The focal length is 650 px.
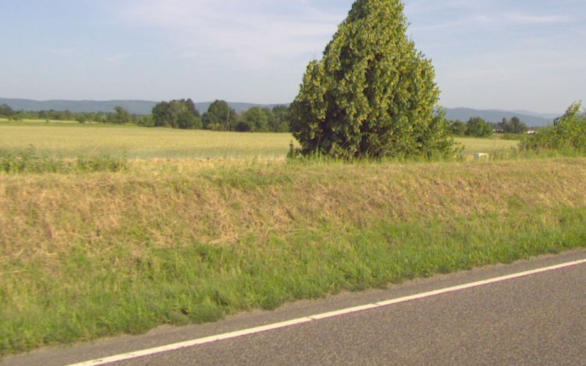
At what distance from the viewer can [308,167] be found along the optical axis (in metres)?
10.8

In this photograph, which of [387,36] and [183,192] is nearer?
[183,192]

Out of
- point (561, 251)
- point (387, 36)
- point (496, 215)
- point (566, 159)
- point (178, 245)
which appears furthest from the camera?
point (387, 36)

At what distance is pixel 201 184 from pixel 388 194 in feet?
10.5

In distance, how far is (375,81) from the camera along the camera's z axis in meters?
18.0

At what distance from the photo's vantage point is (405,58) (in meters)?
18.5

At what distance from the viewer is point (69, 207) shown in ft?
25.1

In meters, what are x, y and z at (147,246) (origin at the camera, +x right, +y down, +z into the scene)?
(-1.62, 0.69, 7.51)

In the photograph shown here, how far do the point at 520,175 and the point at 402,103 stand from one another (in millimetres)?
5140

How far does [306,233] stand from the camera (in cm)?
868

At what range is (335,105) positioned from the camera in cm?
1909

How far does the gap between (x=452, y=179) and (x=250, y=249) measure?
5.12 metres

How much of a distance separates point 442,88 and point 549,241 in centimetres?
990

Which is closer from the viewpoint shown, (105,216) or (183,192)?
(105,216)

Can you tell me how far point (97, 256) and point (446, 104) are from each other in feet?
45.2

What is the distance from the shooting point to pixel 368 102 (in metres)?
17.6

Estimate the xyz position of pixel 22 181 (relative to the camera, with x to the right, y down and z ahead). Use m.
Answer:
(-3.12, -0.03, 7.81)

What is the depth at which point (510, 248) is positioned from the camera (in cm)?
903

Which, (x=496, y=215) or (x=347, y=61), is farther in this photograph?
(x=347, y=61)

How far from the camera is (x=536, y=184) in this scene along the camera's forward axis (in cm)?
1307

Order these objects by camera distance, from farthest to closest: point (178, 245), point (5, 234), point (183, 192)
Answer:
point (183, 192), point (178, 245), point (5, 234)

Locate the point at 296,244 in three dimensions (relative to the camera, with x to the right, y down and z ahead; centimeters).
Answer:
(6, 75, 845)

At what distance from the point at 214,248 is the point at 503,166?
8015 mm
